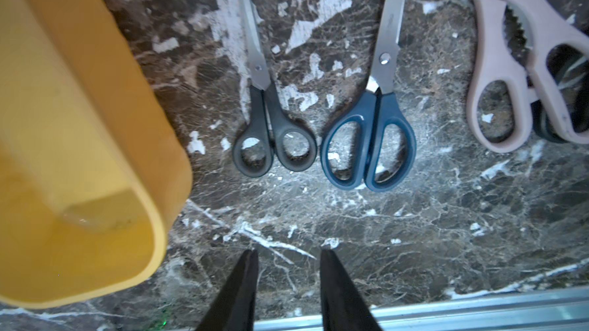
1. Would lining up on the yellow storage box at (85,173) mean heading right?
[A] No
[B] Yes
[A]
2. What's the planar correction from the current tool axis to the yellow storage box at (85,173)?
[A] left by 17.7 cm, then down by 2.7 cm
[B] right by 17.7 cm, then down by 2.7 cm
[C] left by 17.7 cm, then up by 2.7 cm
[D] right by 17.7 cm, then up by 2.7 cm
[A]
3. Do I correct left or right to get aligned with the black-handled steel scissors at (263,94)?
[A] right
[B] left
[B]
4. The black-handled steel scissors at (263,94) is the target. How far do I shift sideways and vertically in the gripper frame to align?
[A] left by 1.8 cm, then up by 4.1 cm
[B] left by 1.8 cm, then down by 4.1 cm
[A]
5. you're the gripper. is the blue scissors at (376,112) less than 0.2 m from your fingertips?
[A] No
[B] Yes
[B]
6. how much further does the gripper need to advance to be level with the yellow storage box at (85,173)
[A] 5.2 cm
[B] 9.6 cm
[B]
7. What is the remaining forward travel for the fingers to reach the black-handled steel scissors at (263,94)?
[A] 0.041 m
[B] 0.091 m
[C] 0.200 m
[B]
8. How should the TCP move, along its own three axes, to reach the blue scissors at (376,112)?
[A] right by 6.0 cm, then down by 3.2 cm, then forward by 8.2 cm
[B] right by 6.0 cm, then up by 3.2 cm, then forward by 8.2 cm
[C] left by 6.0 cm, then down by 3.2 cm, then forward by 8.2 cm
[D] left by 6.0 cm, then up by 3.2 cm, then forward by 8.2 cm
[B]
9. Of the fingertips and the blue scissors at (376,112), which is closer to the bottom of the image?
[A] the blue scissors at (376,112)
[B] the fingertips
[B]
